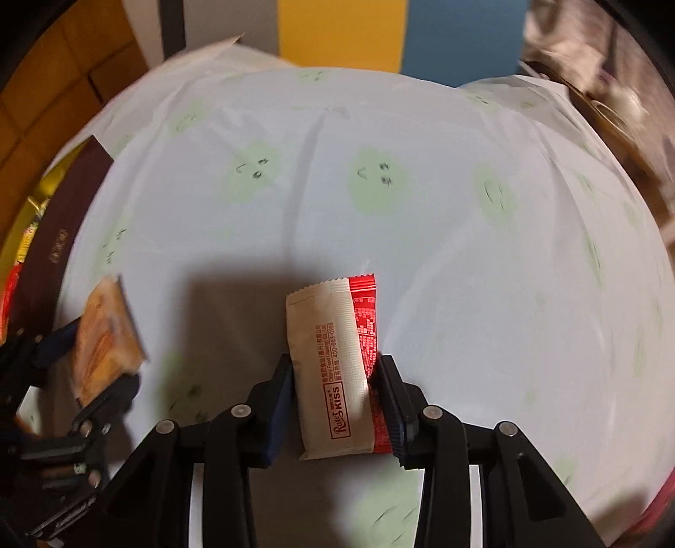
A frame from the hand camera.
Q1. Estimate depth: point (455,317). Measure in millimetres.
A1. 135

Q2. how far away is point (419,191) from point (294,219)
Measure in millimetres.
A2. 89

Q3. depth from camera for point (528,278)
Measure in millimetres.
A3. 144

Q4. closest to cam between point (419,191) and point (137,398)?
A4. point (137,398)

Q5. whats closer to the camera point (192,255) or point (462,370)
A5. point (462,370)

Q6. What's the z-distance of point (294,219) from the camera? Measure in millimetres.
A6. 156

Q7. From point (192,255), how far is point (455,317)? Measure in millimetres.
A7. 164

